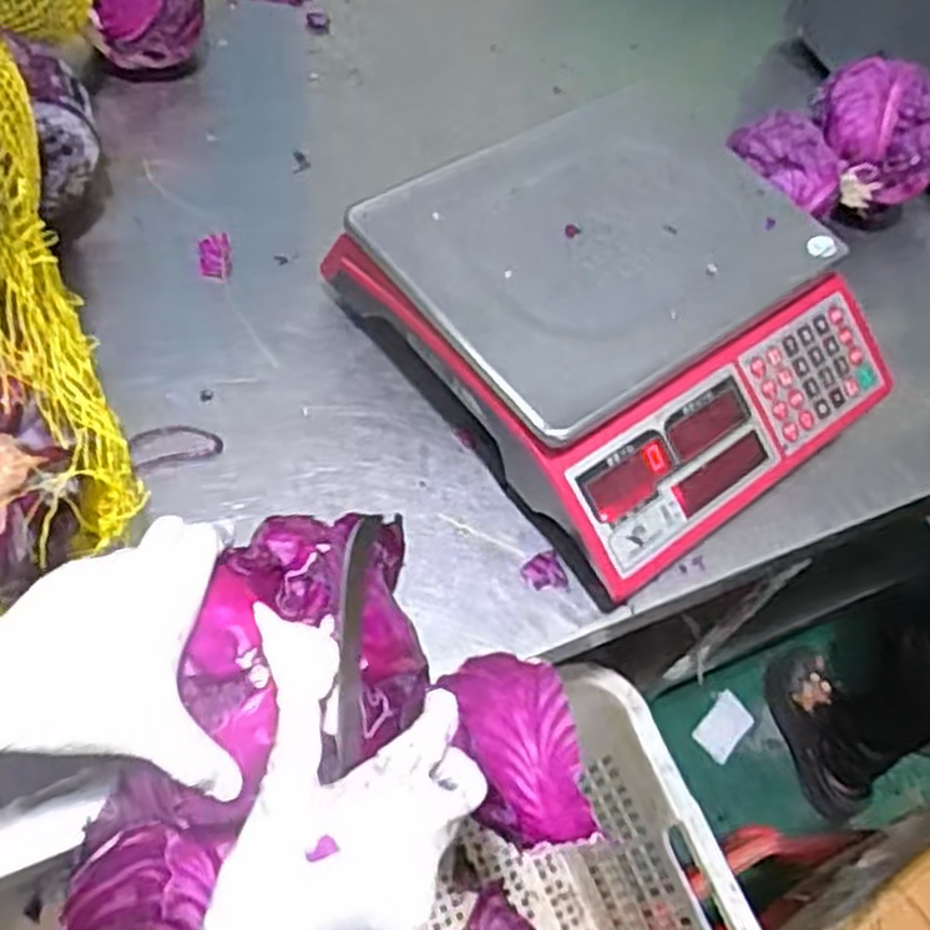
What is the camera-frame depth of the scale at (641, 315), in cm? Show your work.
Edges: (453, 161), (753, 504)
Real span across the line of sight ≈ 32.8 cm
Span in the image = √((753 - 453)² + (504 - 161)²) = 456 px
Focal length ≈ 910 px
Distance from the camera = focal length · real span / span in the image = 910 · 32.8 / 456 = 65.5 cm
